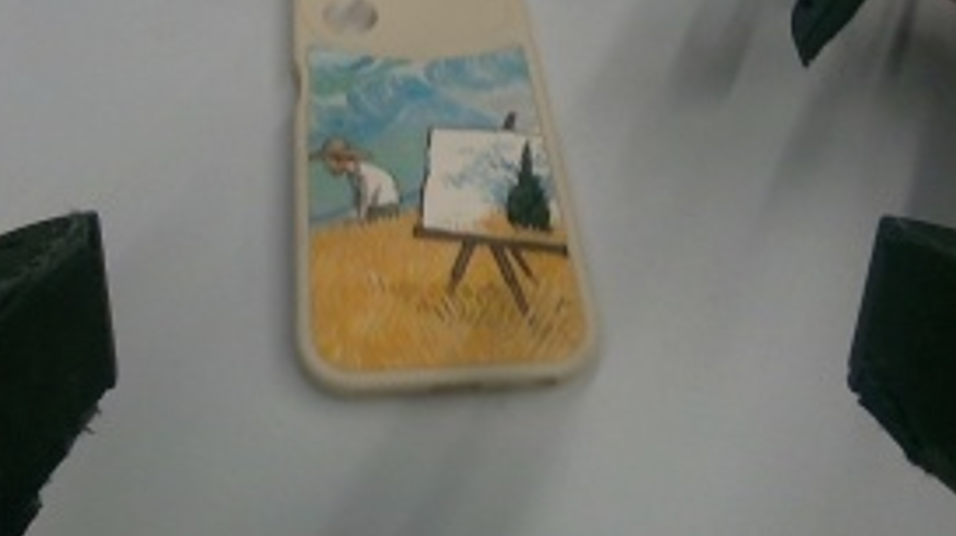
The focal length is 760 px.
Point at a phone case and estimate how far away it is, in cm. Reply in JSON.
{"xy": [446, 303], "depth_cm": 20.2}
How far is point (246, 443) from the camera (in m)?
0.190
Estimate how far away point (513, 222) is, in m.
0.217
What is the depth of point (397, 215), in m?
0.216
